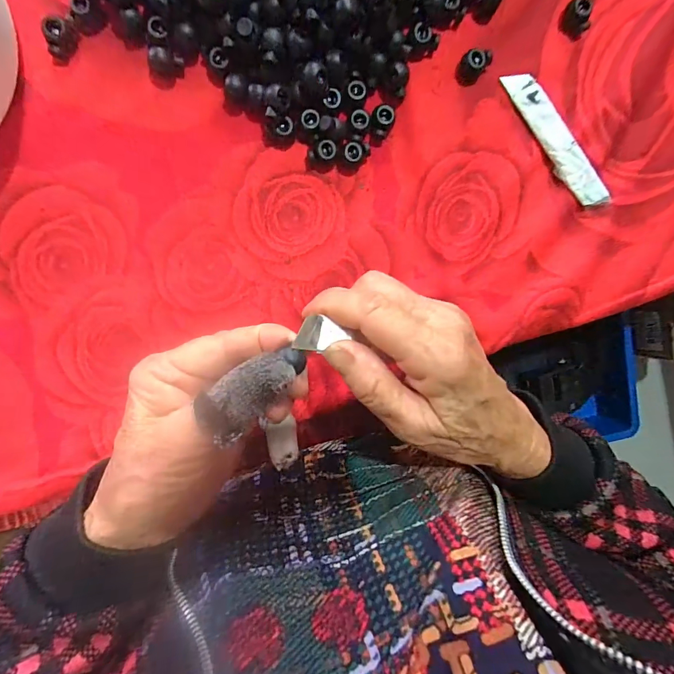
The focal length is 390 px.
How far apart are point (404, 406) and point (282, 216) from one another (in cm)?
15.0

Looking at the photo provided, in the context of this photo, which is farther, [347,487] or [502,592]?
[347,487]

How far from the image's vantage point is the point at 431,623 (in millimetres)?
149

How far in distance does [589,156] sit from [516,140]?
52 mm

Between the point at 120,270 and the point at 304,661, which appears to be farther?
the point at 120,270

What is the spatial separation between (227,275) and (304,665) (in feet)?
0.68

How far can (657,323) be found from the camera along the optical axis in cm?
56.0

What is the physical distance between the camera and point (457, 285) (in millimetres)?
264

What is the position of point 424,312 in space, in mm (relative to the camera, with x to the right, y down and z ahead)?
(42, -12, 188)

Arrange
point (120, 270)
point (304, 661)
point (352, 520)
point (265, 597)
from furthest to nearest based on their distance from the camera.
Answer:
point (120, 270) > point (352, 520) > point (265, 597) > point (304, 661)

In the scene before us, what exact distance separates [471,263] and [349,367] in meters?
0.13

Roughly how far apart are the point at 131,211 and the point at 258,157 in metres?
0.09

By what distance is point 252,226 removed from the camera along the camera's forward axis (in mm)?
253

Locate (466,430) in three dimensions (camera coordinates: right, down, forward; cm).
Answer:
(6.0, 4.4, 18.1)

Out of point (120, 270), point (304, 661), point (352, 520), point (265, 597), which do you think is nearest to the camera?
point (304, 661)

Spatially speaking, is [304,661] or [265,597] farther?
[265,597]

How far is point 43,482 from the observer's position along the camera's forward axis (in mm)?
251

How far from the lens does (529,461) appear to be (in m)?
0.20

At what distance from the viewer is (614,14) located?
0.25 m

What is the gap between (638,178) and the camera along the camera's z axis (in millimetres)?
267

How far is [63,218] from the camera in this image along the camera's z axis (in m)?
0.24

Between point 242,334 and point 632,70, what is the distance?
30.3 cm

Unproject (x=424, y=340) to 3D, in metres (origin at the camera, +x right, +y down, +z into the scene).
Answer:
(0.039, 0.002, 0.170)
